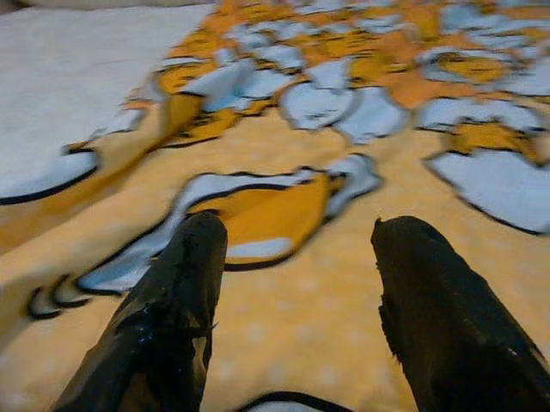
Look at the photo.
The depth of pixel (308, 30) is 72 cm.
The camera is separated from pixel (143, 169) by 35 cm.
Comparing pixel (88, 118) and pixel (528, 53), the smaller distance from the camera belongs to pixel (88, 118).
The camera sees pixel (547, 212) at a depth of 28 cm.
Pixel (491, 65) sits 54 cm from the camera.
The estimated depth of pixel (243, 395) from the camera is 19 cm.
